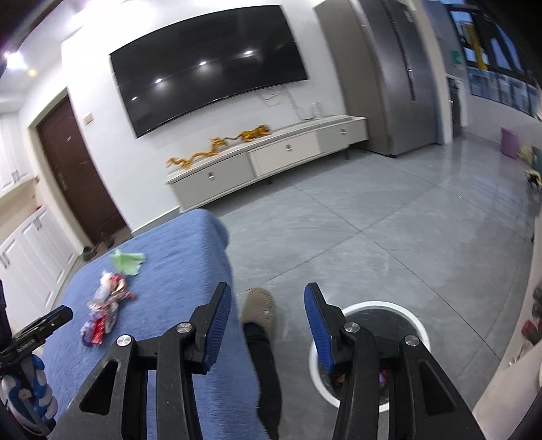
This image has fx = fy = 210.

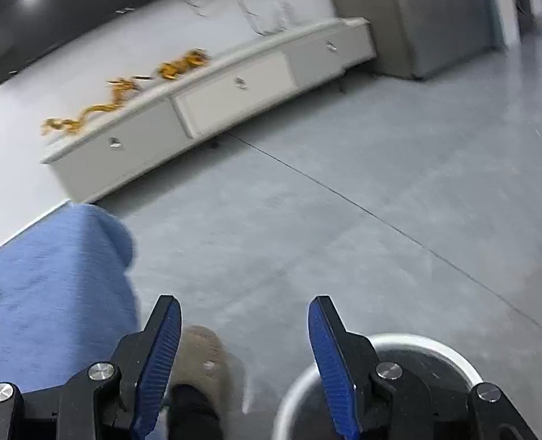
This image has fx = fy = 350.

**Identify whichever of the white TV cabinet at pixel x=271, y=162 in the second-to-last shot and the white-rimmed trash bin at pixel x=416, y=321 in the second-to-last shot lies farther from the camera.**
The white TV cabinet.

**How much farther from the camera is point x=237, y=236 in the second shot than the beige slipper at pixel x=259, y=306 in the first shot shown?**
0.443 m.

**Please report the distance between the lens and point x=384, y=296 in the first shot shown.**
Around 0.677 m.

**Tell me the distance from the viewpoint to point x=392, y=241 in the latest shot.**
Around 0.910 m.

